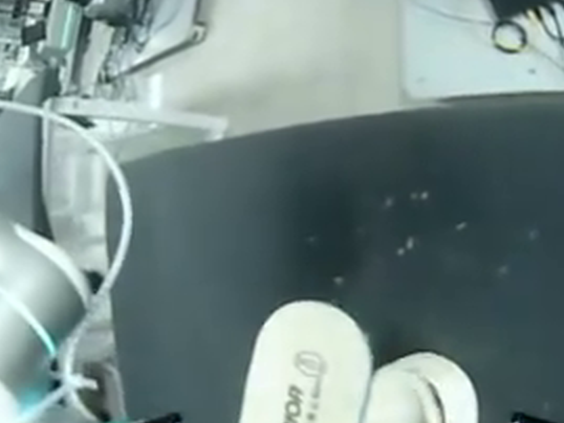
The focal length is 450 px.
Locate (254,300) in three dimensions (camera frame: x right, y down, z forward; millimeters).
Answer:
(-28, 90, 446)

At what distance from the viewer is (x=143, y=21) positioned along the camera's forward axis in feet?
6.641

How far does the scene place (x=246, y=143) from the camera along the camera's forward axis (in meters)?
0.456

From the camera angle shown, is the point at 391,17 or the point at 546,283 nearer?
the point at 546,283

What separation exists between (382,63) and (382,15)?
15.6cm

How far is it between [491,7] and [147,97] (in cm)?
166.4

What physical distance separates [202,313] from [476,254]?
335 mm

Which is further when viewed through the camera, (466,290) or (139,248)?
(139,248)

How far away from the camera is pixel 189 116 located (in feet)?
5.163

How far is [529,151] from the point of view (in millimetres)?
262

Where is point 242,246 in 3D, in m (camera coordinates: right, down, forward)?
(-0.041, 0.035, 0.459)

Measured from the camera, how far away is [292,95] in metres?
1.408

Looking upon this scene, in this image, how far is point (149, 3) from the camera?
1993mm

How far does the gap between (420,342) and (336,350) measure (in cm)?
15.3

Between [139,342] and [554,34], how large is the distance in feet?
3.298

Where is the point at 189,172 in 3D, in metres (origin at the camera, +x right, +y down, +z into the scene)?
(-0.112, -0.048, 0.529)

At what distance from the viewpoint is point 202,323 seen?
1.683 ft

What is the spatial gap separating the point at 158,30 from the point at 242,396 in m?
1.887

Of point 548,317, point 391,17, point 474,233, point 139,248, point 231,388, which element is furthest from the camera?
point 391,17

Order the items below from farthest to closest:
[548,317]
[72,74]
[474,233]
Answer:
[72,74]
[474,233]
[548,317]

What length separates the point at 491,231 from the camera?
28.0 cm

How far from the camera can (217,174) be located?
49.1 cm

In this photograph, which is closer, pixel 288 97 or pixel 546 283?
pixel 546 283
